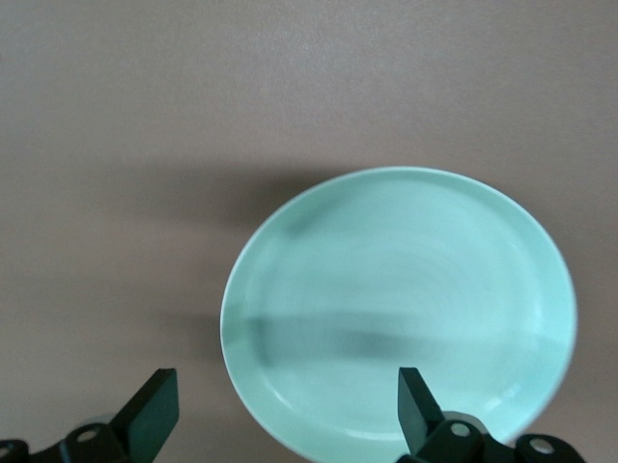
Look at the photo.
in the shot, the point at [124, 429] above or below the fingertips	below
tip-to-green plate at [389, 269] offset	0.053 meters to the right, 0.040 meters up, 0.046 meters forward
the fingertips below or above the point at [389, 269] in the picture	below
